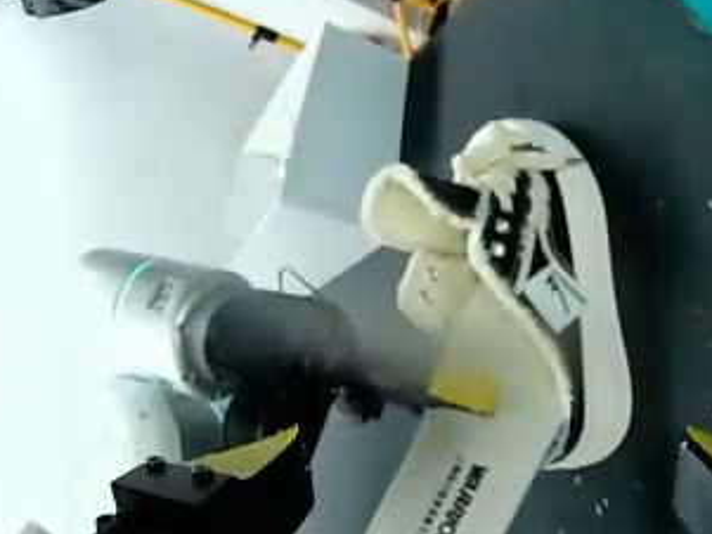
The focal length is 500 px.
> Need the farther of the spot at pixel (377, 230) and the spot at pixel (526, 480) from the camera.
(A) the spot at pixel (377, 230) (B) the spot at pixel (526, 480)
A
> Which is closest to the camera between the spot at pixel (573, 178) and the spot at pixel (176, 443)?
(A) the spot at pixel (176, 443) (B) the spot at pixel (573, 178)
B
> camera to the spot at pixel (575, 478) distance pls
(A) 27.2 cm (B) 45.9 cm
A
